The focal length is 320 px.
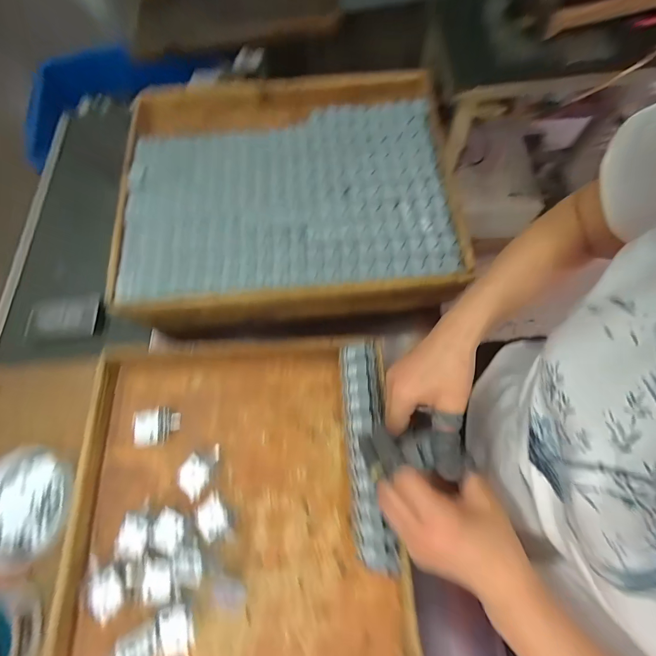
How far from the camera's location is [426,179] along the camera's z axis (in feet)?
1.61

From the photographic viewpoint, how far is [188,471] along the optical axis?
0.41m

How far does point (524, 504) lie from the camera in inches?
12.53

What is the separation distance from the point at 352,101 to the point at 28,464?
76.2 cm

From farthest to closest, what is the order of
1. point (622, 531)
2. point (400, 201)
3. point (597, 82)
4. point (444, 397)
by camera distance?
1. point (597, 82)
2. point (400, 201)
3. point (444, 397)
4. point (622, 531)

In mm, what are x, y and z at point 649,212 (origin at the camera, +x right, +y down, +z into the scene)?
(226, -81, 228)

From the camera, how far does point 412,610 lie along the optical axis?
370mm

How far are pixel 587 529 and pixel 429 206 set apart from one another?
15.73 inches

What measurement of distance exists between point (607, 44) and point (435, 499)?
91.4 cm

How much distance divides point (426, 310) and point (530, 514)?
0.30 meters

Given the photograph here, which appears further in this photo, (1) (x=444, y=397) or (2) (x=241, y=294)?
(2) (x=241, y=294)

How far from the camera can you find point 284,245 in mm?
459

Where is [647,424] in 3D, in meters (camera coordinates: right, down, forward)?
(0.185, 0.056, 0.187)

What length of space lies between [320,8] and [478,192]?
32.66 inches

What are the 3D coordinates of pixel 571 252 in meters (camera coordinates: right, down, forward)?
(0.249, -0.077, 0.331)

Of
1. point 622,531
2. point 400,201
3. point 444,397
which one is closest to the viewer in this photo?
point 622,531

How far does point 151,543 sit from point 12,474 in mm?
247

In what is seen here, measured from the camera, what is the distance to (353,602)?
0.39 metres

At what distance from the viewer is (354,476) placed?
0.42 metres

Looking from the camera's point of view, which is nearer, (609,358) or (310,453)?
(609,358)

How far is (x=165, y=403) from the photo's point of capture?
45.5cm

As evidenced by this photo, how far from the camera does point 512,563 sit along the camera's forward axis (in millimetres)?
244

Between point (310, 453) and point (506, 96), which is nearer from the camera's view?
point (310, 453)
